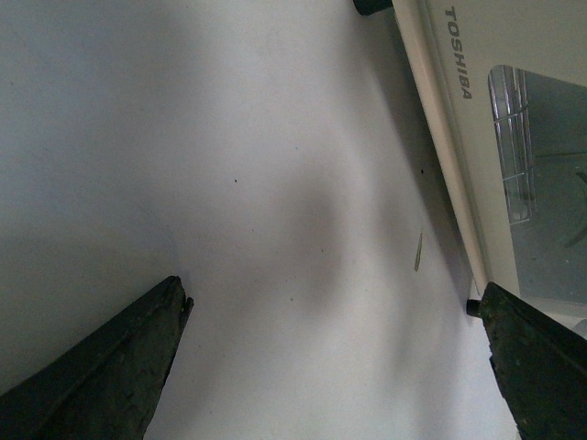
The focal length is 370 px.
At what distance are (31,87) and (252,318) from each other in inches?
3.28

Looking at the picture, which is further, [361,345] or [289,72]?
[361,345]

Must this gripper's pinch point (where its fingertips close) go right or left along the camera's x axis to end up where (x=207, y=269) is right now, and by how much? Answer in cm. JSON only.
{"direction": "left", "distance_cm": 3.4}

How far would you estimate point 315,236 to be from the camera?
14.6 cm

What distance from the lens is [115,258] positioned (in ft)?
0.273

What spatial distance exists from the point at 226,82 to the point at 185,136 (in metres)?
0.023

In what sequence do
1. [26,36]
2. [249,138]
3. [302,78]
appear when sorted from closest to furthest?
[26,36] → [249,138] → [302,78]

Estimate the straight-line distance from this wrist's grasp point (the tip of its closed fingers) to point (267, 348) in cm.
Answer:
3.8

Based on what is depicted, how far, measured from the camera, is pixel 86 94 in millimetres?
77

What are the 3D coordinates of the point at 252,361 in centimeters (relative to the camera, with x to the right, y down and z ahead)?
(-1.3, 4.4, 11.8)

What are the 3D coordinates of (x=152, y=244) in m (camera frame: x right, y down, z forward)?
(-0.035, 0.005, 0.090)

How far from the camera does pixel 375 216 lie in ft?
0.622

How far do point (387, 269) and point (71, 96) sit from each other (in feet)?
0.562

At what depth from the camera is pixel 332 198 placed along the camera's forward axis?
0.155 meters

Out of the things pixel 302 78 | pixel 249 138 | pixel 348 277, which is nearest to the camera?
pixel 249 138

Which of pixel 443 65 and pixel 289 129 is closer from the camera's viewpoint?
pixel 289 129

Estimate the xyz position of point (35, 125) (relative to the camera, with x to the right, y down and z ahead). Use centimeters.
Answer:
(-5.0, -1.9, 7.0)

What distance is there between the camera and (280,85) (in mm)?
126

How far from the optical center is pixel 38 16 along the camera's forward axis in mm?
70

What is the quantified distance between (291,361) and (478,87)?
0.137 meters

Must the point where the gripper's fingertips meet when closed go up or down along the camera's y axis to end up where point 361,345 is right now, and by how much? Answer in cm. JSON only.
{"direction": "down", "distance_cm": 4.1}

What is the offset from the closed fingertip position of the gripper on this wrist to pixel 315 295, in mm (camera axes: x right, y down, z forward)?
(-1, 10, 45)

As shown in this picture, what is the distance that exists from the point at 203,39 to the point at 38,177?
5.6cm

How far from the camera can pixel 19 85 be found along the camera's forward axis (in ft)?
0.223

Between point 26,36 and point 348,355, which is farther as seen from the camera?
point 348,355

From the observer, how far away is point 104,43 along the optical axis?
3.12 inches

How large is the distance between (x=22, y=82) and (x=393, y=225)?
0.587ft
